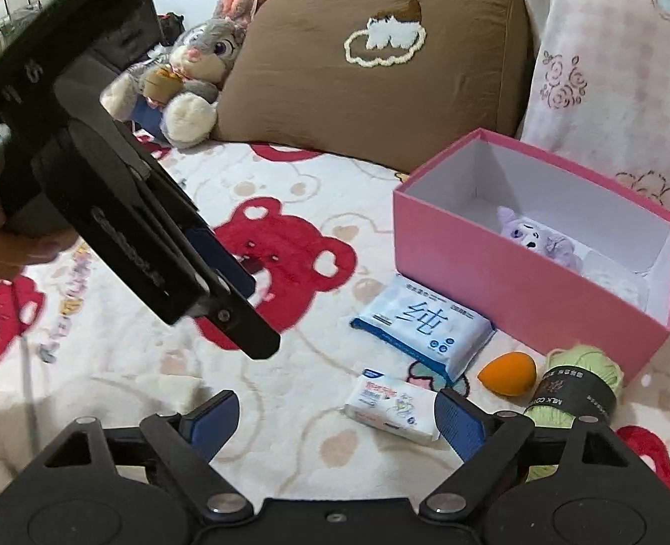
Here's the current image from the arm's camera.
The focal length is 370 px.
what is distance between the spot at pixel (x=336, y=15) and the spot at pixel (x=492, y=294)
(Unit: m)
0.532m
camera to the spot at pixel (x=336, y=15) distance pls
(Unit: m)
0.538m
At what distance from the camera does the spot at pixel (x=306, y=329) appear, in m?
0.380m
